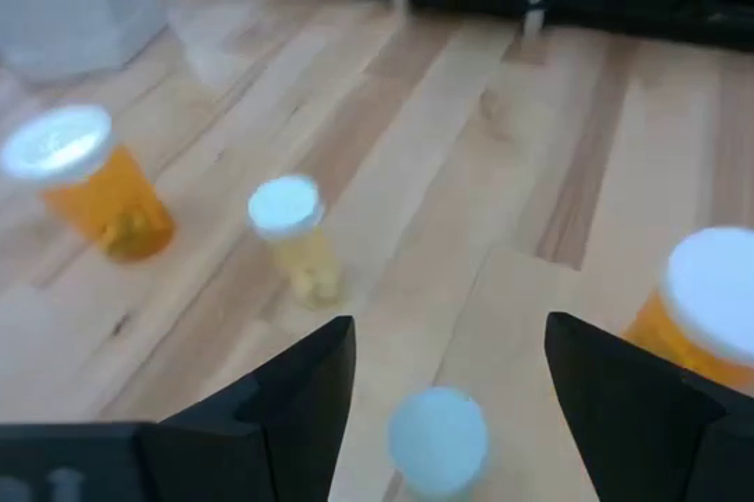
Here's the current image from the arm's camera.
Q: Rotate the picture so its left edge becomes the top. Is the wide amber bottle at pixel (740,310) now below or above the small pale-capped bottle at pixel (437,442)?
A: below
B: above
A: A: below
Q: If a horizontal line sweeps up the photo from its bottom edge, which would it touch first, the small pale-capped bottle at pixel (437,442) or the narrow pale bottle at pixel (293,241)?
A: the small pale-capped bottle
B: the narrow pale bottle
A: A: the small pale-capped bottle
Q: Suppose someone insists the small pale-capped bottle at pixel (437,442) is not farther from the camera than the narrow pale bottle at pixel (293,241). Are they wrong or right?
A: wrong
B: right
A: B: right
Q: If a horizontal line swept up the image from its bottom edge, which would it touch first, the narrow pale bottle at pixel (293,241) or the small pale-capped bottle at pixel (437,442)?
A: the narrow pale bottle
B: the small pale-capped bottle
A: B: the small pale-capped bottle
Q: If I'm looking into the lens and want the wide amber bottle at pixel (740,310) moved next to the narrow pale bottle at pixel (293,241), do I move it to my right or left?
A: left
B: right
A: B: right
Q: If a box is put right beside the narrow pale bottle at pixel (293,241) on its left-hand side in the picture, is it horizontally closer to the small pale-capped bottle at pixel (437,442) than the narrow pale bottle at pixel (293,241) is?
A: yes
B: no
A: B: no
